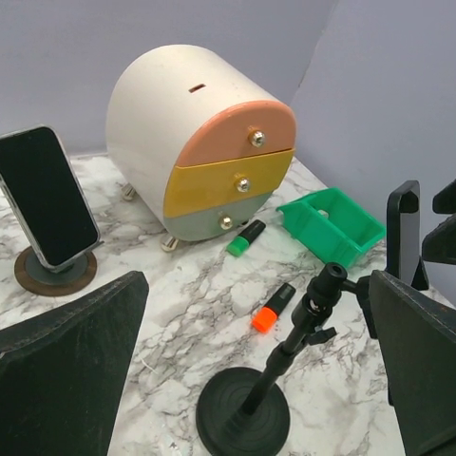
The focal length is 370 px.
* **the phone located at (28, 161) - width:** 3.0 in
* **nearest to cam (the orange marker located at (266, 317)|the phone located at (28, 161)):** the phone
* **approx. length of the phone located at (28, 161):** 5.9 in
